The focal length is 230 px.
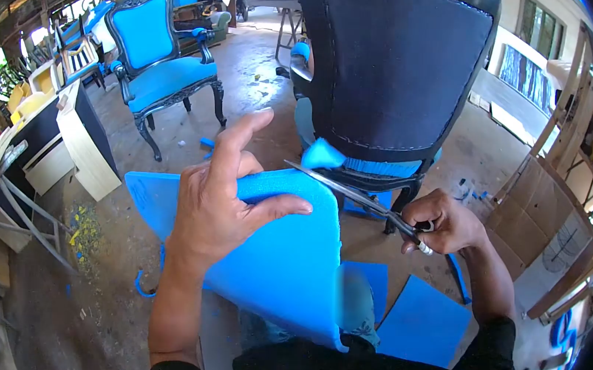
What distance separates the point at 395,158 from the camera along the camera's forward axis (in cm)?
61.9

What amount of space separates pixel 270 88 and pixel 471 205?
73.28 inches

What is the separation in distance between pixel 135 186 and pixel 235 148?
31.0cm

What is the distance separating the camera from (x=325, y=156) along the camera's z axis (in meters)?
0.21

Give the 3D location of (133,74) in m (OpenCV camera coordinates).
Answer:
(-1.082, -0.741, 1.091)

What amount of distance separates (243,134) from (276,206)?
0.222ft

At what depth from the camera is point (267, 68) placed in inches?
89.38

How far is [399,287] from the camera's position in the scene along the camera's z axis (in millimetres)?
825

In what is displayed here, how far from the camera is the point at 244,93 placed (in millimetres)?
1909

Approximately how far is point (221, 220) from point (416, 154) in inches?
24.84

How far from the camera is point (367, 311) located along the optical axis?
0.59 metres

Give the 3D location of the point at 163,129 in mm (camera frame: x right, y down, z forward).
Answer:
(-1041, -433, 1532)

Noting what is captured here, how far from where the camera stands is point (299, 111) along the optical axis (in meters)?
0.80

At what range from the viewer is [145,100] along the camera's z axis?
101.1cm

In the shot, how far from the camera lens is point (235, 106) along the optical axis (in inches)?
67.47

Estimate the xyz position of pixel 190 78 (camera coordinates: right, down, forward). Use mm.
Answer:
(-621, -634, 1135)

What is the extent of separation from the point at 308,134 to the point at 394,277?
0.70 metres
